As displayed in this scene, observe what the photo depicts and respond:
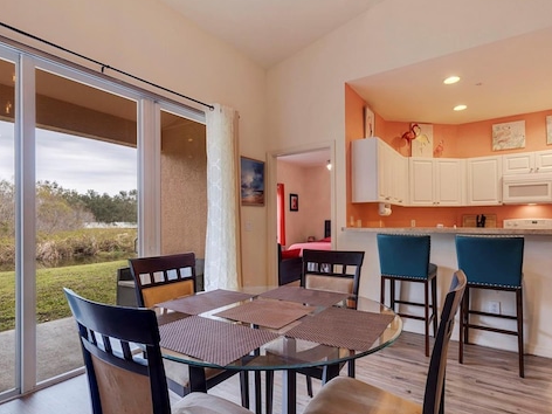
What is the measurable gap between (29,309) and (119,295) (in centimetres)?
69

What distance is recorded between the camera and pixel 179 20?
127 inches

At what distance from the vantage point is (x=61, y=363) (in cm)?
236

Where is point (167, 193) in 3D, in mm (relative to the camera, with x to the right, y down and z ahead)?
(-1056, -124, 3119)

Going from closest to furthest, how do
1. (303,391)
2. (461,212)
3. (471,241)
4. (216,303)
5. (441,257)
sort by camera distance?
(216,303)
(303,391)
(471,241)
(441,257)
(461,212)

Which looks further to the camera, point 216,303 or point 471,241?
point 471,241

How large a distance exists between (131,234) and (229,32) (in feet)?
7.97

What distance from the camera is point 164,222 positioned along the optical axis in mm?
3067

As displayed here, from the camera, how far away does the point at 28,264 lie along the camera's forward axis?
84.0 inches

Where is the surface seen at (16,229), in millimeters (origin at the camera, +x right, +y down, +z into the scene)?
(-1738, 157, 2122)

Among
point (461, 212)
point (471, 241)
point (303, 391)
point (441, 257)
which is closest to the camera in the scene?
point (303, 391)

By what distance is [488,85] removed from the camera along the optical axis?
392 centimetres

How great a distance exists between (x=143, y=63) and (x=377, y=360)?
3.23 meters

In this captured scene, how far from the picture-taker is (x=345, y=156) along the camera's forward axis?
3841mm

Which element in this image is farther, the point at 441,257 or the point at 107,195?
the point at 441,257

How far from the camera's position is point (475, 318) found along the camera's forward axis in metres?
2.98

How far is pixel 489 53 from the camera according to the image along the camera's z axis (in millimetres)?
3174

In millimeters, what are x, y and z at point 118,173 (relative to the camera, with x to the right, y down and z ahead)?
(-1361, -281, 2769)

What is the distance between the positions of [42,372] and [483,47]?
4558 mm

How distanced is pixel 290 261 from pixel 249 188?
5.99 feet

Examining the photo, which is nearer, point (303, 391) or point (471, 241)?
point (303, 391)

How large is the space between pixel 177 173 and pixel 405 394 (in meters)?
2.72

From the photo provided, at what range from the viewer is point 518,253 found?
2.42 meters
